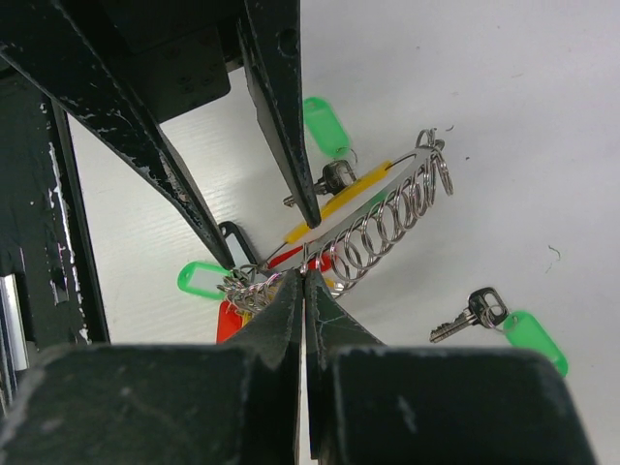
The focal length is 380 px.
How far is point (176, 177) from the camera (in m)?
0.14
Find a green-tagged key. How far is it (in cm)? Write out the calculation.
Location: (524, 331)
Edge pixels: (509, 316), (566, 374)
Span in the image = sqrt((566 - 509)^2 + (374 - 316)^2) = 81 px
Actual span: about 4.7 cm
Distance = focal length * actual span / span in the image = 380 * 4.7 / 81 = 22.0 cm
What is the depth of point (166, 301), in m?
0.26
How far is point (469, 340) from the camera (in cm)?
24.0
